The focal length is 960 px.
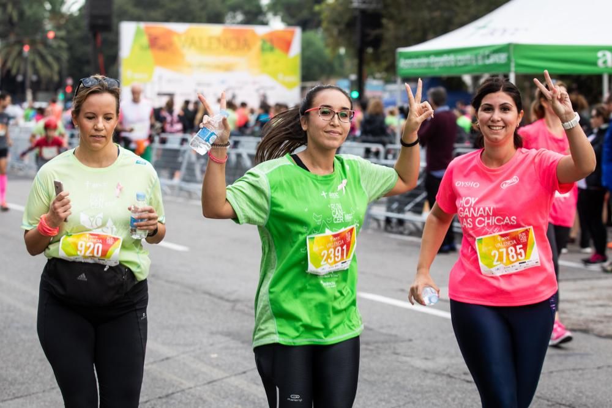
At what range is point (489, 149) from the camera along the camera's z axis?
13.8 feet

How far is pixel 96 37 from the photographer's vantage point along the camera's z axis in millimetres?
22484

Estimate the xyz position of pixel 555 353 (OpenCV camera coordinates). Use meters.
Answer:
(1.74, 1.04, 6.70)

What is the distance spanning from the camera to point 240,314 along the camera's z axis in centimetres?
789

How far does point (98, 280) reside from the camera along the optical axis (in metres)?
3.81

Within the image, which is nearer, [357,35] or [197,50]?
[357,35]

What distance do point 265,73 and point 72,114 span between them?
2806cm

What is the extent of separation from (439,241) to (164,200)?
41.8ft

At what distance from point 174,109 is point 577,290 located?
59.4ft

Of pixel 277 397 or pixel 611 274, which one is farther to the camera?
pixel 611 274

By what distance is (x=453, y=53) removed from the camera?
1242 centimetres

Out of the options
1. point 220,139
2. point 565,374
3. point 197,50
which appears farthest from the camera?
point 197,50

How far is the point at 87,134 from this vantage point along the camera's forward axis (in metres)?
3.85

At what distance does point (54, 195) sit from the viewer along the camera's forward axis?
3.84 meters

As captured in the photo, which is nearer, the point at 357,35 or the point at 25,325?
the point at 25,325

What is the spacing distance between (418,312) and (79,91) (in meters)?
4.70

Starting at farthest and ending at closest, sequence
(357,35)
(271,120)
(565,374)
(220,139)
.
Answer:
(357,35) → (565,374) → (271,120) → (220,139)

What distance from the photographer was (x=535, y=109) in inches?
275

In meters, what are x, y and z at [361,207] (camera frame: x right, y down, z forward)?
(0.22, 0.01, 3.88)

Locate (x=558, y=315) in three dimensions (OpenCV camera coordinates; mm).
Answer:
(2044, 902, 7777)

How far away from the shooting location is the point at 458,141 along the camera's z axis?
15508mm

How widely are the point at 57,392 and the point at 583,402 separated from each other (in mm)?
3066

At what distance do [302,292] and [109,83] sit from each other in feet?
3.87
